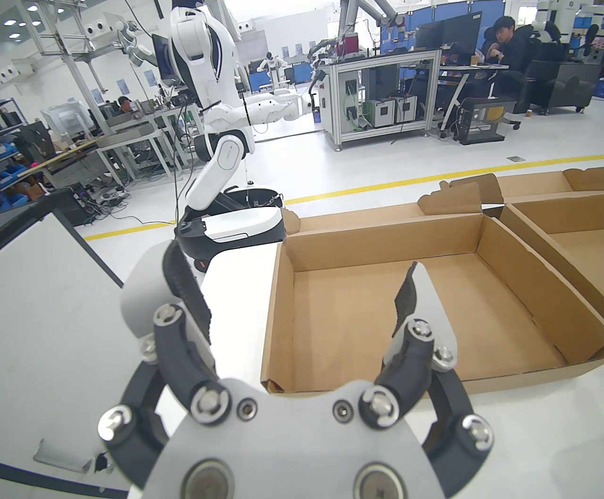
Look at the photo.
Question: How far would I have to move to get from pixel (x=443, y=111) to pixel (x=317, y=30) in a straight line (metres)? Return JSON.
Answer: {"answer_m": 3.0}

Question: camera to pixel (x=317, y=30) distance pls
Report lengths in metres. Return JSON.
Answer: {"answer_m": 3.9}

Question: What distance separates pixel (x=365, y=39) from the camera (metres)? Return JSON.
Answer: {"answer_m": 2.9}

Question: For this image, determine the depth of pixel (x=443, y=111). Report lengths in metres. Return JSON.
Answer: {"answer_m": 2.6}

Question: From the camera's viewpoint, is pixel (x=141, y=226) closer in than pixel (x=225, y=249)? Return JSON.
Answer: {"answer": false}

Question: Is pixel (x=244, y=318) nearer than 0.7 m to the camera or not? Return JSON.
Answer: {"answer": true}

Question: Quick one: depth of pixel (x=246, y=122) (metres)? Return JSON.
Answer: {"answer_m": 1.0}

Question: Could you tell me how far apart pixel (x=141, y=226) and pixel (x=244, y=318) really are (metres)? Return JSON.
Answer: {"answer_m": 2.4}

